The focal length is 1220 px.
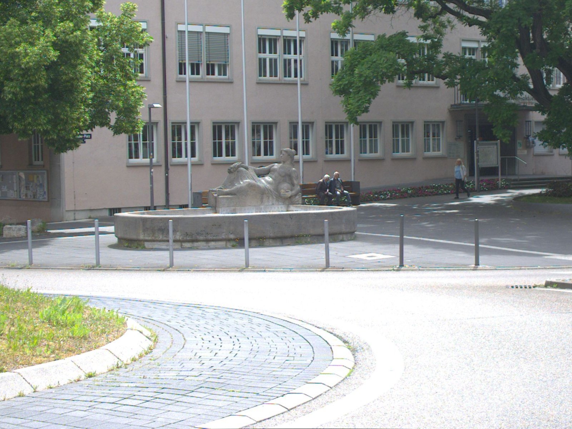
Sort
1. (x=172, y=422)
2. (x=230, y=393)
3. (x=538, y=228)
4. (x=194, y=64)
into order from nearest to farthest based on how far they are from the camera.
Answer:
(x=172, y=422), (x=230, y=393), (x=538, y=228), (x=194, y=64)

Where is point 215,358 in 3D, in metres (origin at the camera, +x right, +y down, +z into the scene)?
(-0.65, 1.32, 11.35)

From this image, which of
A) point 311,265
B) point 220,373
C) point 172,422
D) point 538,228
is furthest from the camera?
point 538,228

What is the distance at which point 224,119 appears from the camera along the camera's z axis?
48.6 meters

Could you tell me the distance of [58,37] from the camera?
102ft

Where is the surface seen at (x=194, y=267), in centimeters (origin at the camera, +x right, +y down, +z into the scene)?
(-185, 106, 2472)

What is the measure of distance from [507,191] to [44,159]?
19.2 m

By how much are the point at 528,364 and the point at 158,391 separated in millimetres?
3707

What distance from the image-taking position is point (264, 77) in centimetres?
4965

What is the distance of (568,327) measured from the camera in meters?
14.0

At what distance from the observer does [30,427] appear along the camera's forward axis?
799 cm

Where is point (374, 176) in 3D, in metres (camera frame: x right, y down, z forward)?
(3.86, -1.67, 53.31)

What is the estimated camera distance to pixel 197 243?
27.9 m

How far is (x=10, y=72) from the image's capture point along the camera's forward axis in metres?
32.0

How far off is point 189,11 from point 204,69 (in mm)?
5197

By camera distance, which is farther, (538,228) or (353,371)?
(538,228)

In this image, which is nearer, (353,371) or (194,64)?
(353,371)

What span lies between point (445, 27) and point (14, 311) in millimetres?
40024

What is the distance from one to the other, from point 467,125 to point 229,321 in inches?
1695

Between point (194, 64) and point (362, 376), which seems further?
point (194, 64)

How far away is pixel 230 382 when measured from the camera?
9.83 metres

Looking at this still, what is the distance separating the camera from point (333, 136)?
5186 cm

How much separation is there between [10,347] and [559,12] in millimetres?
35351
